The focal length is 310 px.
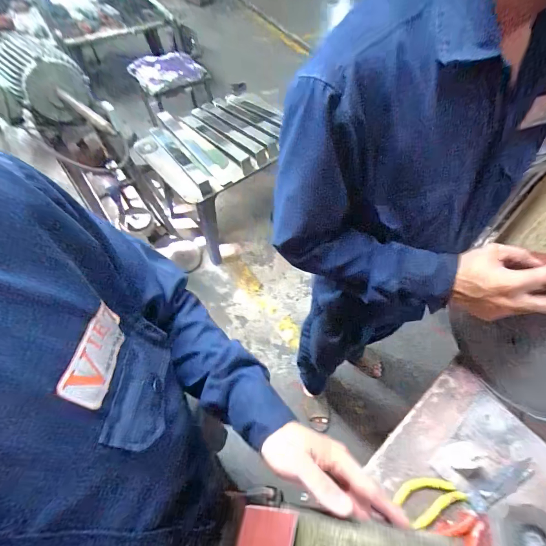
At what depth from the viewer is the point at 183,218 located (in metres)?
2.075

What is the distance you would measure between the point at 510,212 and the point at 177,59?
2.026 meters

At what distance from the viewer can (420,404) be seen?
1.665ft

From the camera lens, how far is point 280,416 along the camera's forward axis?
327 mm

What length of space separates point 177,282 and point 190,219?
5.663 feet

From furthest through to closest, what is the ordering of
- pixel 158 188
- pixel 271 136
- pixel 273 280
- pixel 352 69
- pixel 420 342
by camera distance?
1. pixel 158 188
2. pixel 273 280
3. pixel 271 136
4. pixel 420 342
5. pixel 352 69

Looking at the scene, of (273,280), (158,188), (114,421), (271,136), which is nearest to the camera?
(114,421)

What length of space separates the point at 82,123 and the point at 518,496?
170.7 cm

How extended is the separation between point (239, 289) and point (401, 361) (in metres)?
0.932

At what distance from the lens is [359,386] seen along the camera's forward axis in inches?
56.68

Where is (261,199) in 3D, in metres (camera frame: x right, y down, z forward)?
(-0.064, -0.487, 2.074)

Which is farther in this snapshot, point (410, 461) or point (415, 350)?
point (415, 350)

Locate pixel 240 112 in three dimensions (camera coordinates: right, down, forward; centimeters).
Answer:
(-16.2, -85.2, 168.9)

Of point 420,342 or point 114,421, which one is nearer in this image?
point 114,421

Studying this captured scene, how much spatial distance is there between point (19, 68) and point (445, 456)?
63.78 inches

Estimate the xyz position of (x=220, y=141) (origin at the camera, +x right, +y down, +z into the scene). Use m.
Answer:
(-0.254, -0.661, 1.602)

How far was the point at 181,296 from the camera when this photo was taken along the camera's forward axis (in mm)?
414

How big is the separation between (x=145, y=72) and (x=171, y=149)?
74.0cm

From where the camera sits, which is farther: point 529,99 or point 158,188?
point 158,188

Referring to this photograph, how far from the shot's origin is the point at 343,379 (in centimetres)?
146.3

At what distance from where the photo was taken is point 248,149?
4.981 feet

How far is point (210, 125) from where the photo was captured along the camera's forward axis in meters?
1.691

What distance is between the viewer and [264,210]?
6.671ft
